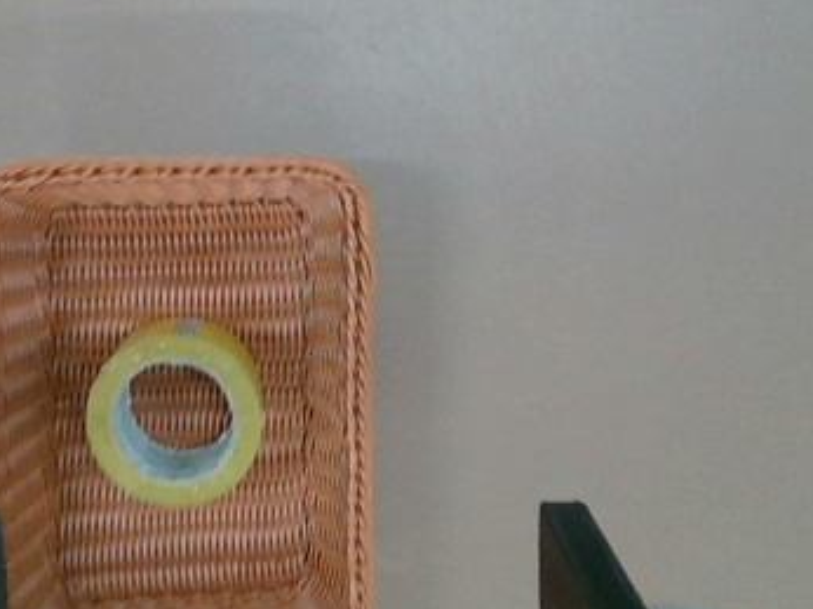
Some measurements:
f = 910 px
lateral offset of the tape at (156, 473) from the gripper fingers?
98 millimeters left

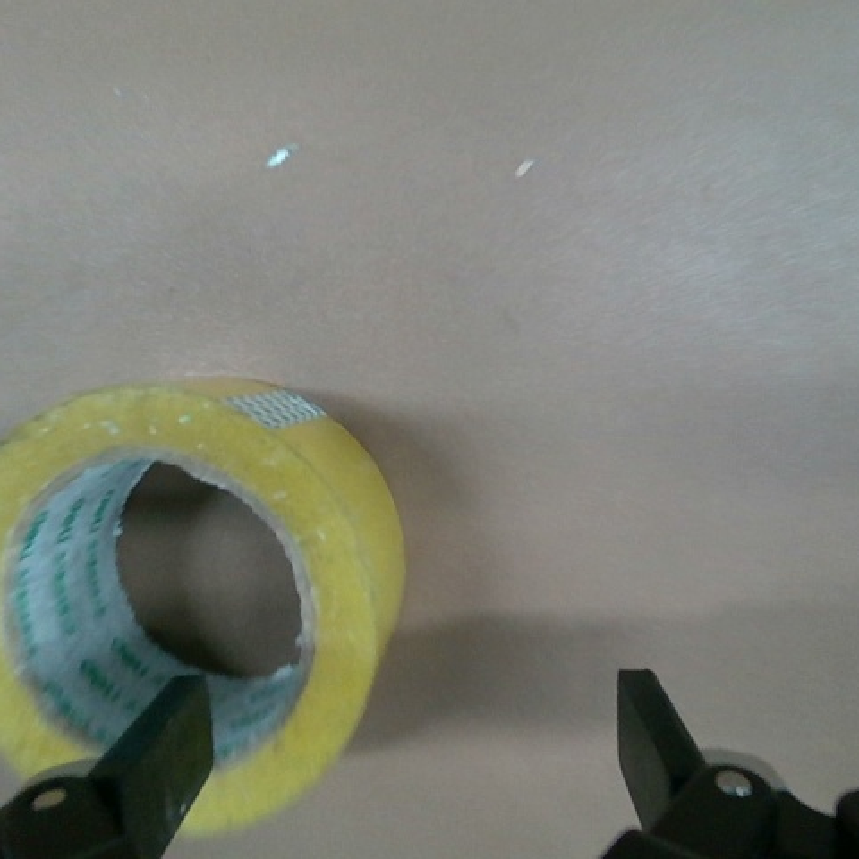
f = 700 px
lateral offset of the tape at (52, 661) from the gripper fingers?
89 millimeters left

